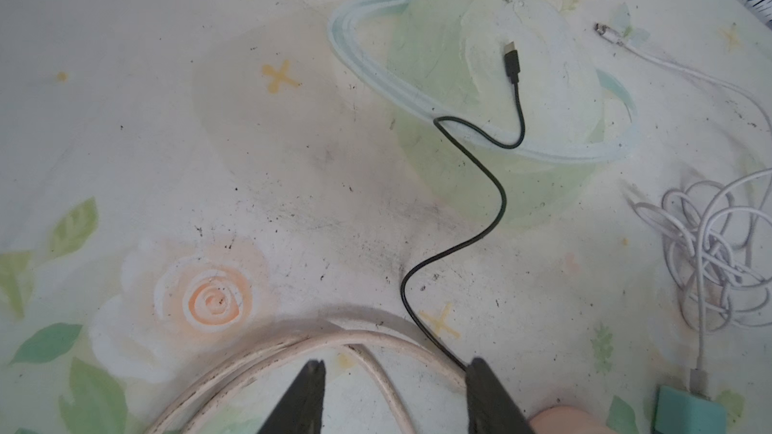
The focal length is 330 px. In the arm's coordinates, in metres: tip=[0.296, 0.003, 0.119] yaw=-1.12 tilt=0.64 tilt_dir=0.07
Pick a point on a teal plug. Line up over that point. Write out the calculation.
Teal plug: at (689, 424)
Where the gripper would land: (350, 305)
Offset right in the image ≈ 0.247 m
Offset up in the image ≈ -0.089 m
Image right, in the arm's axes = (cos(yaw), sin(yaw)) = (cos(-1.12), sin(-1.12)) = (0.436, -0.900)
Image up, in the arm's axes = (-sin(yaw), cos(yaw)) = (0.900, 0.436)
Move = offset right × image right + offset up × image up = 0.247 × (0.436, -0.900) + (-0.089) × (0.900, 0.436) = (0.028, -0.261) m
Target = tip + move = (0.296, 0.003) + (0.028, -0.261) = (0.324, -0.258) m
Distance to move = √(0.028² + (-0.261)²) = 0.262 m
Already lined up (within 0.02 m)? 0.262 ≥ 0.02, so no
